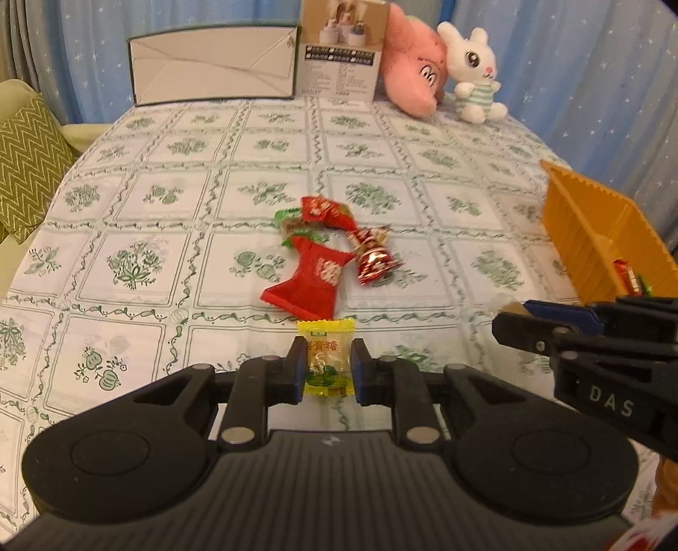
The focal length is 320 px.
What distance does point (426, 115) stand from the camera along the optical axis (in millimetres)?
447

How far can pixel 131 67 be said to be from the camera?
356 mm

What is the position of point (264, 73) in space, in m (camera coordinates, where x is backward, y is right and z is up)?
(-0.415, -0.103, 0.300)

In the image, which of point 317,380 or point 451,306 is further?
point 451,306

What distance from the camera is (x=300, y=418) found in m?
0.162

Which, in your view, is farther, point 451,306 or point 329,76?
point 329,76

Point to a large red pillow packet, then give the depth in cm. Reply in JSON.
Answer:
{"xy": [311, 281], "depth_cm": 19.8}

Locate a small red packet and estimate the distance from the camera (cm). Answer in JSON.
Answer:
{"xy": [323, 209], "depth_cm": 25.2}

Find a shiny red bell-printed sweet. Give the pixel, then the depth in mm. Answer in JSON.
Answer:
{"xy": [373, 258], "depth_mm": 229}

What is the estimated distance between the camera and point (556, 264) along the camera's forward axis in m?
0.273

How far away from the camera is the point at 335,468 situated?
0.051 metres

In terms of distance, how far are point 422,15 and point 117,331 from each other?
2.517 ft

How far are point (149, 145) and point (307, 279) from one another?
29.0 centimetres

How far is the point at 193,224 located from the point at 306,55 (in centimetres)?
35.3

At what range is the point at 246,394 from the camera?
0.252 ft

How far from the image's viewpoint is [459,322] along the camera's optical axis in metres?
0.216

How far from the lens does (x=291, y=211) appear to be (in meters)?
0.257

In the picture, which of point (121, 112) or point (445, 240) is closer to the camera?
point (445, 240)

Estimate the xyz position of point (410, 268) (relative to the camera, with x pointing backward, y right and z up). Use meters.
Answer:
(-0.245, 0.063, 0.000)

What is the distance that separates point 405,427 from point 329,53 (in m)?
0.517

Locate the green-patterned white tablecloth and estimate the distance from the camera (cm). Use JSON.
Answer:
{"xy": [140, 266], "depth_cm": 21.3}
